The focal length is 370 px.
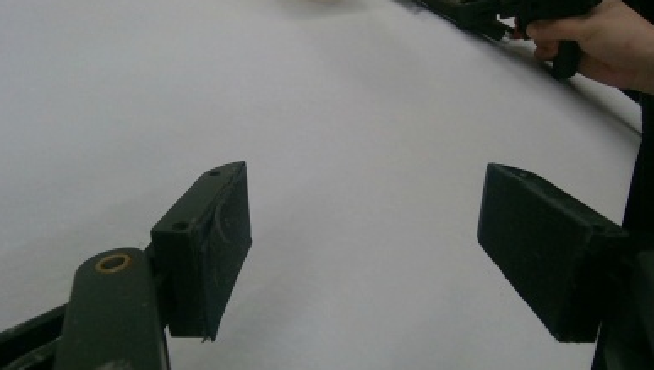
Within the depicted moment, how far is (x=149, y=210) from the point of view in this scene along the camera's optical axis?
15.4 centimetres

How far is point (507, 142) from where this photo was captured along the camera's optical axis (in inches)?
11.90

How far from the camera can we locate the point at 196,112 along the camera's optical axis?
0.196 meters

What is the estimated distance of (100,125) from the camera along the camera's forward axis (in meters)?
0.169

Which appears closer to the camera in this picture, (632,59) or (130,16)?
(130,16)

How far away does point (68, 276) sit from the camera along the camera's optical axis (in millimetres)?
129

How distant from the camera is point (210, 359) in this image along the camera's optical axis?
131 millimetres

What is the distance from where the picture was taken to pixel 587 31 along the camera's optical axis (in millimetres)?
366

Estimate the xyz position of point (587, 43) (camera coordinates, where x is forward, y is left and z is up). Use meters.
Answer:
(0.375, -0.270, 0.147)

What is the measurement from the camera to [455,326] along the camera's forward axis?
0.583ft

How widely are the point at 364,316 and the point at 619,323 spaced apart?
0.353ft

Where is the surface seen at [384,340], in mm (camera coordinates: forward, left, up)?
(159, -25, -68)

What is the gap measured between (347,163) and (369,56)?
0.127 metres

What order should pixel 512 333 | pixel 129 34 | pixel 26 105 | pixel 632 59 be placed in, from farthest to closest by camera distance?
pixel 632 59 > pixel 129 34 > pixel 512 333 > pixel 26 105

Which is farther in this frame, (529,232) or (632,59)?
(632,59)

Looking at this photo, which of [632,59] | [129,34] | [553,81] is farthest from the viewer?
[553,81]

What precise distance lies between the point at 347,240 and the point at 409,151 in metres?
0.092

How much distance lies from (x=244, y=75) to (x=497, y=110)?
0.229m

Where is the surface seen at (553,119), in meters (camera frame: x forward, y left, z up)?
(0.359, -0.224, 0.065)

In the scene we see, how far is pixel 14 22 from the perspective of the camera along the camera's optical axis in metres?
0.186

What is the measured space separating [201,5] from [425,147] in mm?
185

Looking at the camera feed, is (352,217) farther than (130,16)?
No

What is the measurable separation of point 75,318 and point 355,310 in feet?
0.410
